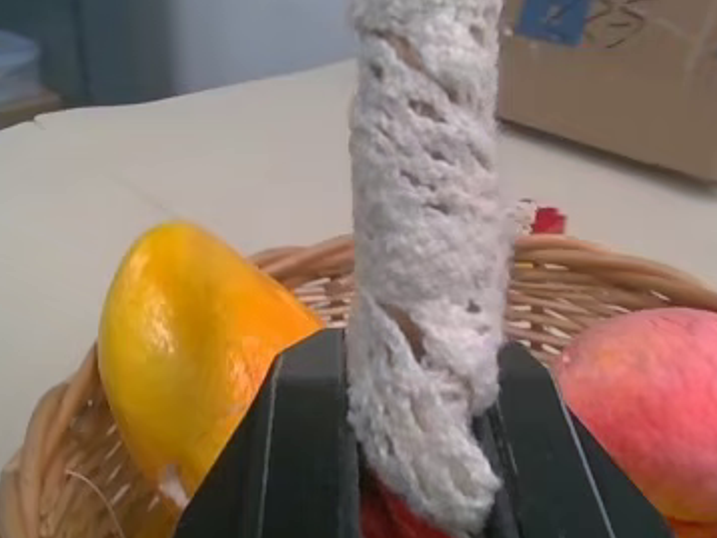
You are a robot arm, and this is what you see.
[request] what is distance between the surface at (397, 445) and the basket handle located at (419, 123)
Roughly is fine.
[reply] 0.03 m
[request] what is distance between the surface at (189, 509) and the surface at (33, 447)
Roughly is fine.
[reply] 0.15 m
[request] what is distance between the surface at (673, 167) and the surface at (135, 207)
Roughly is fine.
[reply] 0.40 m
[request] what is distance between the surface at (675, 483) and the surface at (275, 263)
Roughly is fine.
[reply] 0.13 m
[request] distance from camera to the basket handle located at (419, 123)? Roughly is fine.
[reply] 0.07 m
